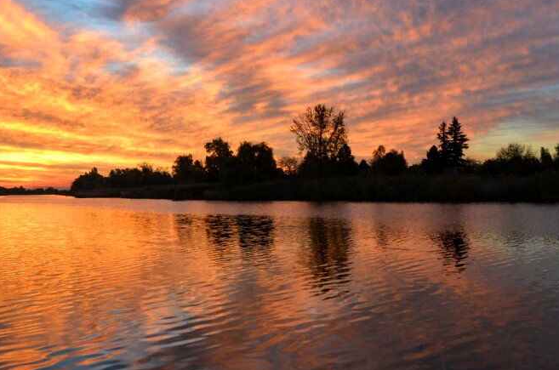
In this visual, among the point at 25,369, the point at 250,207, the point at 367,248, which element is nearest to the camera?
the point at 25,369

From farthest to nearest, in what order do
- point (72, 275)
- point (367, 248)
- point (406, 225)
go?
point (406, 225) → point (367, 248) → point (72, 275)

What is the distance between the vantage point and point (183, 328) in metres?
9.68

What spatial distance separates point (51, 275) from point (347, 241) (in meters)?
13.2

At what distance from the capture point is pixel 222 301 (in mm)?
11887

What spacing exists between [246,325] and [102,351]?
2.78 meters

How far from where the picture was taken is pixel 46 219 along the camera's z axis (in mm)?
50152

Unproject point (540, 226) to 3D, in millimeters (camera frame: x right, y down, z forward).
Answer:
(14518, 2306, 26277)

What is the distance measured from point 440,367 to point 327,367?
1679 mm

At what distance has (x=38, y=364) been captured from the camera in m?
7.86

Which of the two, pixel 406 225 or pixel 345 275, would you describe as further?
pixel 406 225

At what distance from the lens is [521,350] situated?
7.89 meters

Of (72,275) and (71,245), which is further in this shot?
(71,245)

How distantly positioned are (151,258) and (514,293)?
532 inches

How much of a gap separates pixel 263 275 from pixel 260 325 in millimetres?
5405

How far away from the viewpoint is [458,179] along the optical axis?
5729cm

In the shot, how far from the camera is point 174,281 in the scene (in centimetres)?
1446

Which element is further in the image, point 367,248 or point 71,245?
point 71,245

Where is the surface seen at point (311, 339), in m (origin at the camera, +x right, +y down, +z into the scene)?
(0.59, 2.82, 8.80)

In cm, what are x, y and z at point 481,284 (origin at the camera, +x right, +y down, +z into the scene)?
(546, 267, 1285)

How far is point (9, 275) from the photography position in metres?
16.1

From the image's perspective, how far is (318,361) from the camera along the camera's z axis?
7665mm

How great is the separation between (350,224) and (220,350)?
83.1 ft
